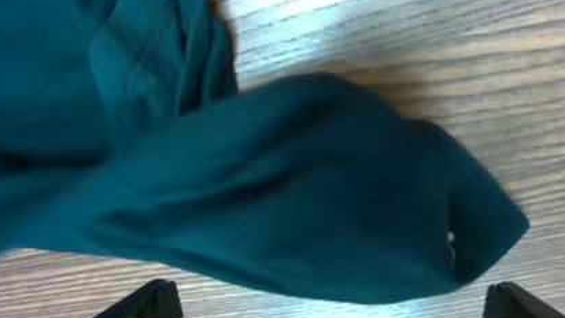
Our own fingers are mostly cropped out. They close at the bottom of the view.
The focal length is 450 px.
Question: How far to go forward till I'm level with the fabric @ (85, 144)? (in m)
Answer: 0.139

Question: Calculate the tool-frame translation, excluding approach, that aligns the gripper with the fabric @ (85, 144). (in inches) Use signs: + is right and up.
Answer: [-5.1, -1.1]

